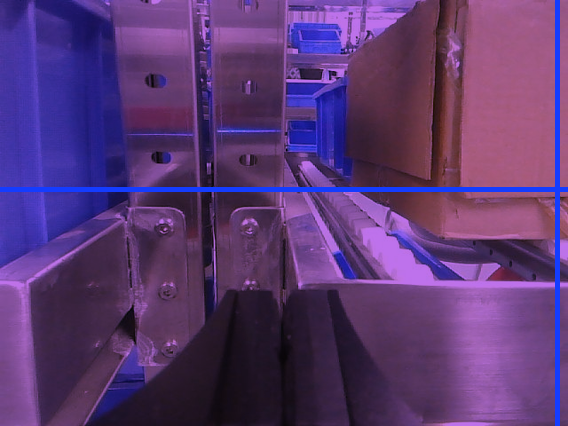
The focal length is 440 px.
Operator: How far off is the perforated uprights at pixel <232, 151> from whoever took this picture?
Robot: 0.294 m
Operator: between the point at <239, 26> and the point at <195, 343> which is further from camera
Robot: the point at <239, 26>
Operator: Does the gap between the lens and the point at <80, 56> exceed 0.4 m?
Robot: no
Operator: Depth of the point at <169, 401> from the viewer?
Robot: 0.071 m
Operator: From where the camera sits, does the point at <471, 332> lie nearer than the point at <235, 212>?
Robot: yes
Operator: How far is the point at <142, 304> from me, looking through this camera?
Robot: 0.317 m
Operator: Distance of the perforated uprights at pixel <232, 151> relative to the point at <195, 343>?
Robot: 0.212 m
